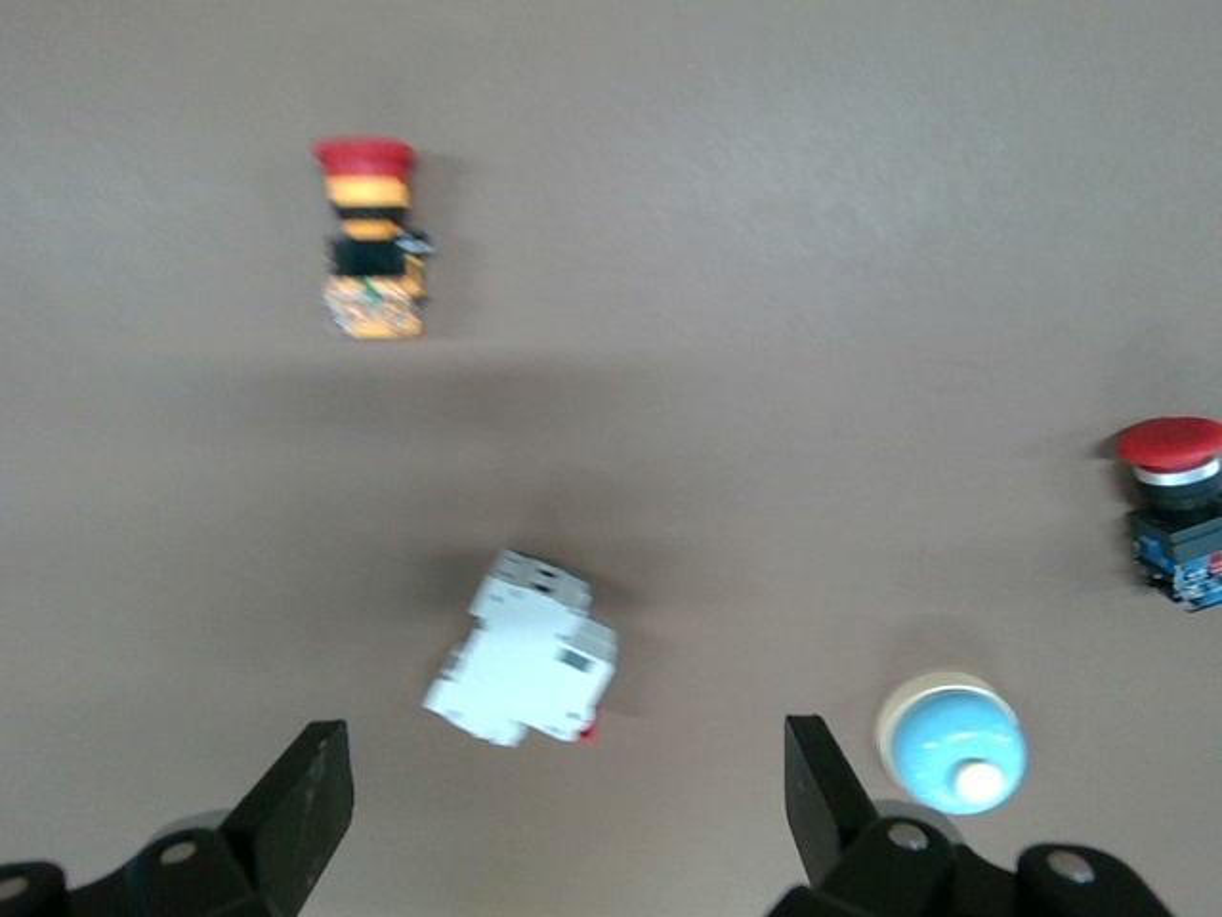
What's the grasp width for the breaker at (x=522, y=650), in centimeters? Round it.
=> Maybe 7 centimeters.
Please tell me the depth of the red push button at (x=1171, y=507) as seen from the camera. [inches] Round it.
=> 12 inches.
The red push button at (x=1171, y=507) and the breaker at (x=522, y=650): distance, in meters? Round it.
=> Around 0.28 meters.
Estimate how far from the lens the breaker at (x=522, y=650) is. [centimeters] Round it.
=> 33 centimeters or so.
